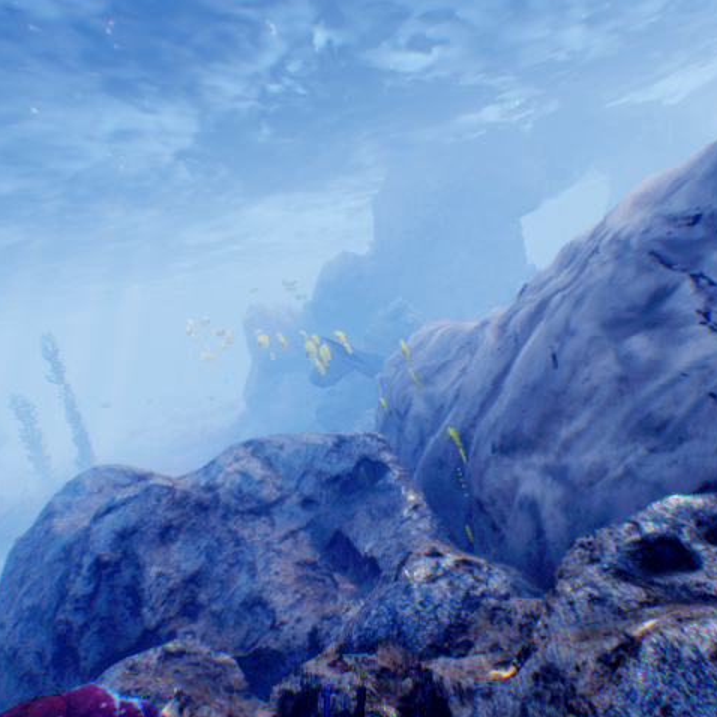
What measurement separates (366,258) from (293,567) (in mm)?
22389

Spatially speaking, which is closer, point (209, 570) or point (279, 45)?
point (209, 570)

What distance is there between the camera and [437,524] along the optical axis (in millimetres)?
4972

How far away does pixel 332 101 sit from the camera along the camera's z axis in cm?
1766

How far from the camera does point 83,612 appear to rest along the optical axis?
171 inches

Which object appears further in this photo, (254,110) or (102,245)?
(102,245)

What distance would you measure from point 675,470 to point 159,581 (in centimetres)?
439

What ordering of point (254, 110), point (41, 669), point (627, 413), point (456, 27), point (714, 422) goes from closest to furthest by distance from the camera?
1. point (714, 422)
2. point (627, 413)
3. point (41, 669)
4. point (456, 27)
5. point (254, 110)

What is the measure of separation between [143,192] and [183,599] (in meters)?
21.9

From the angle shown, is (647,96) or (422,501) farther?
(647,96)

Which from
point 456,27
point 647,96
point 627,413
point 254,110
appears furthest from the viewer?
point 647,96

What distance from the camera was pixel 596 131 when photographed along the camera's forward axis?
28287 mm

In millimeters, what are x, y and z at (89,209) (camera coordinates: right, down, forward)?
(-12727, -7052, 22569)

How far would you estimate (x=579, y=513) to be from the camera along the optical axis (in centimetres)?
335

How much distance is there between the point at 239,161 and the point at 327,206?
43.6 feet

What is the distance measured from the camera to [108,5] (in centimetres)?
1034

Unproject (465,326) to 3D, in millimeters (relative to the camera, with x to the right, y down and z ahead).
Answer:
(1981, -598, 8905)

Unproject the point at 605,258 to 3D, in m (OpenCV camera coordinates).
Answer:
(2.35, -0.95, 4.61)

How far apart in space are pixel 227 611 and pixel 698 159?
5.98m

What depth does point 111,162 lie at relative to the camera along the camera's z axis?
18.2 m

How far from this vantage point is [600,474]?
337 cm

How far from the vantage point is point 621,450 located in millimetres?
3372

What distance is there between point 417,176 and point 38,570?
24881mm
